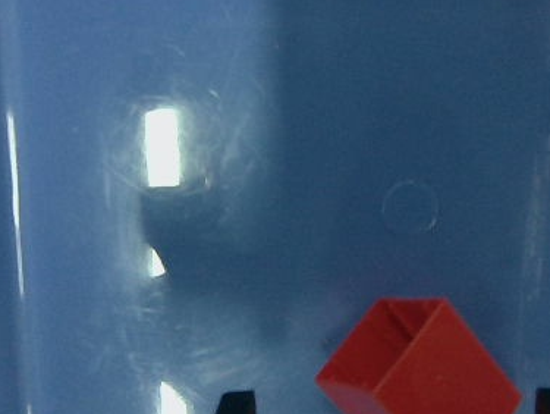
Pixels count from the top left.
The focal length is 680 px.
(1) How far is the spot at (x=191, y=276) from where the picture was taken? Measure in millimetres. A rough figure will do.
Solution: approximately 194 millimeters
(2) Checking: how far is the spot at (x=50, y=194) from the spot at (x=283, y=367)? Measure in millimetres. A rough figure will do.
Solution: approximately 81 millimeters
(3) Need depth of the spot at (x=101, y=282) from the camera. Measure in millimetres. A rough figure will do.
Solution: approximately 194 millimeters
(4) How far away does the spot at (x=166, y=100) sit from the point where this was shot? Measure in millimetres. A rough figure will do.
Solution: approximately 182 millimeters
